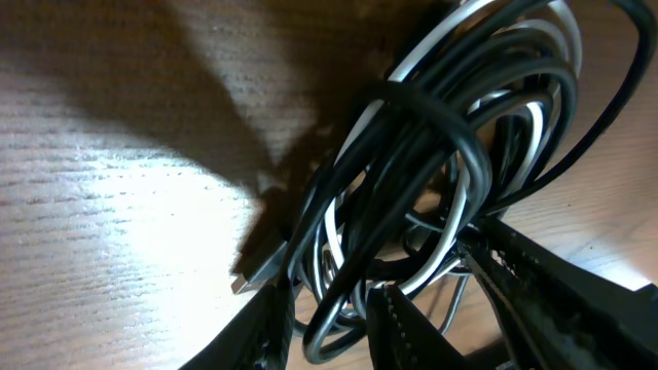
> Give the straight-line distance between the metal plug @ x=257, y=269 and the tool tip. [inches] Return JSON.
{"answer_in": 1.6}
